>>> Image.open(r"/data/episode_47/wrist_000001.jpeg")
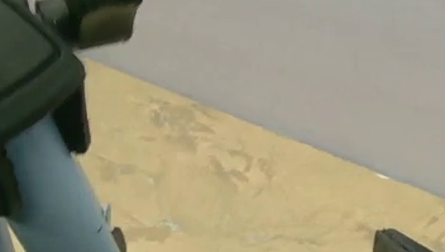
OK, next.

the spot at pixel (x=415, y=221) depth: 453 mm
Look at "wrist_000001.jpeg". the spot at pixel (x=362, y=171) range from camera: 489 mm
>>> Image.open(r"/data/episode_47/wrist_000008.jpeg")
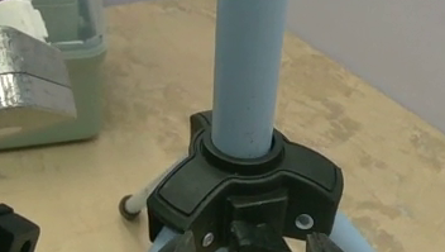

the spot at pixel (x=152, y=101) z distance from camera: 646 mm
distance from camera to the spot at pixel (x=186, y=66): 720 mm
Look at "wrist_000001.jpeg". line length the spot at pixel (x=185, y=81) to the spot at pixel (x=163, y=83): 26 mm
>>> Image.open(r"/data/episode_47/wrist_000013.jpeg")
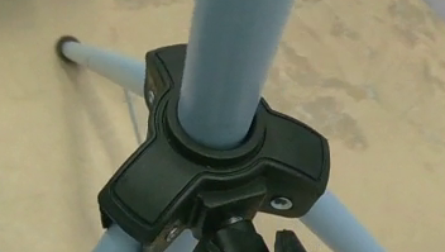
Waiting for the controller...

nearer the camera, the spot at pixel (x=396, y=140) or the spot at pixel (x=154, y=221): the spot at pixel (x=154, y=221)
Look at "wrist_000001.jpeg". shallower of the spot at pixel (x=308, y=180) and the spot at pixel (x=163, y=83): the spot at pixel (x=308, y=180)
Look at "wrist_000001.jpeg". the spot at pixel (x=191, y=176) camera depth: 468 mm
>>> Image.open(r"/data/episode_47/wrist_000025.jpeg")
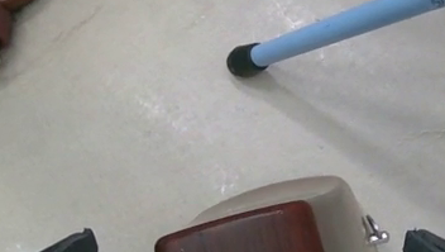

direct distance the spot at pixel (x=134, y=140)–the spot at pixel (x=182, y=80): 49 mm
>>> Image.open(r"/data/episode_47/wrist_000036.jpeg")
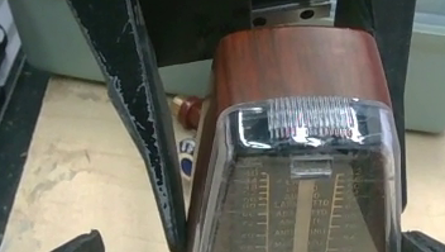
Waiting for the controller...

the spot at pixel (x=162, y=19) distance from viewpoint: 194 mm
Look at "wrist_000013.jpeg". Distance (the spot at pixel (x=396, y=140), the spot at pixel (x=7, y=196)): 305 mm
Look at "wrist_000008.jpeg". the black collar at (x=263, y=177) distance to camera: 164 mm
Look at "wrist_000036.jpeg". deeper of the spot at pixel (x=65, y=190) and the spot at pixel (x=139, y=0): the spot at pixel (x=65, y=190)
